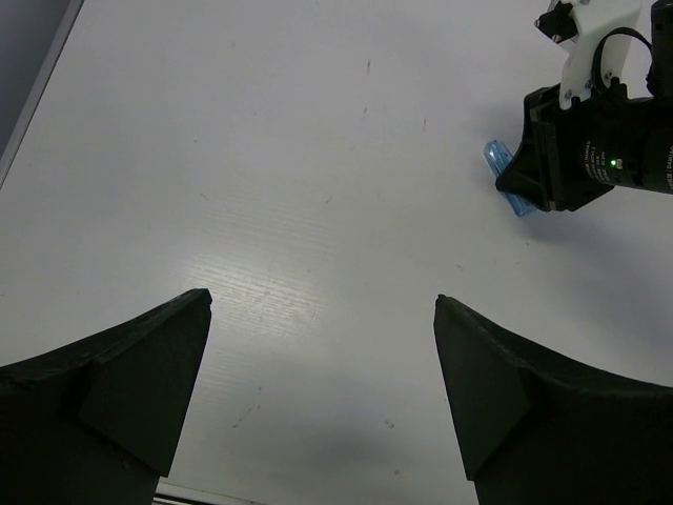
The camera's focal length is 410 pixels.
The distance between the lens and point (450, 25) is 45.5 centimeters.
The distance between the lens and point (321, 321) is 37.3 centimeters.
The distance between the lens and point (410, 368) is 37.4 centimeters.
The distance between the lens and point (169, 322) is 11.6 centimeters.
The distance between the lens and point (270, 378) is 35.8 centimeters.
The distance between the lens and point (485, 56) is 45.1 centimeters.
